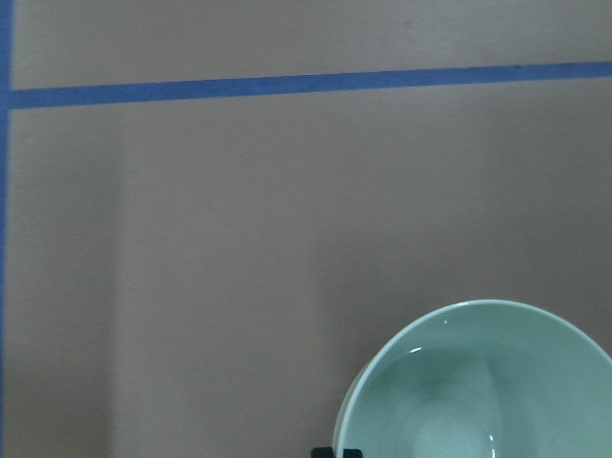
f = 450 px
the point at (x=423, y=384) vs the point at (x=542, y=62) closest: the point at (x=423, y=384)
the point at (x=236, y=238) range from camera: 0.210 metres
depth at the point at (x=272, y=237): 0.213 metres
